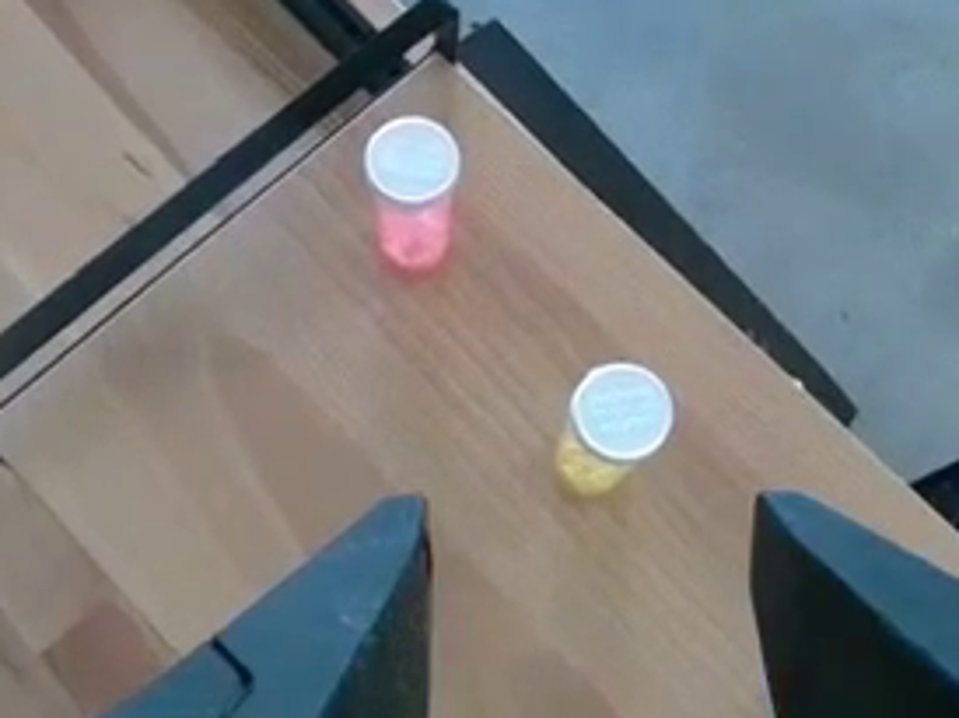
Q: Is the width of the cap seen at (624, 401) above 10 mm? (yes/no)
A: yes
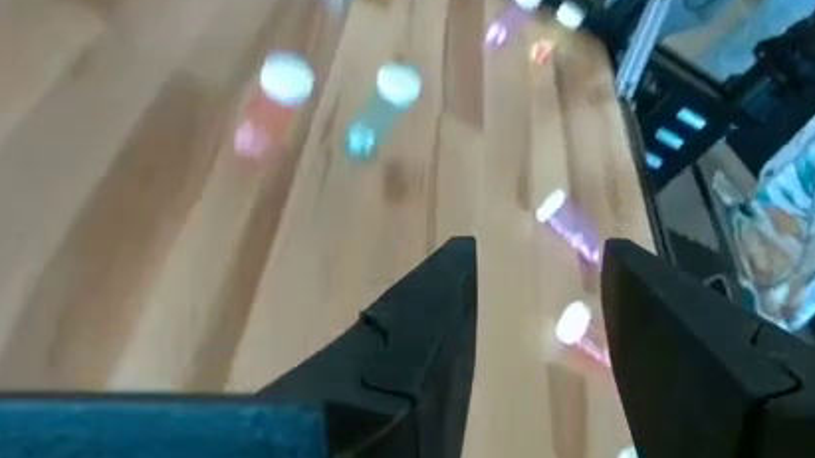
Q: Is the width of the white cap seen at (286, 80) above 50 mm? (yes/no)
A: no
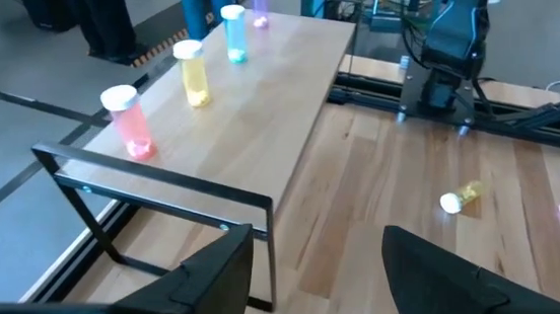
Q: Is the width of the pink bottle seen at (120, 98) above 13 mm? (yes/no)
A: yes
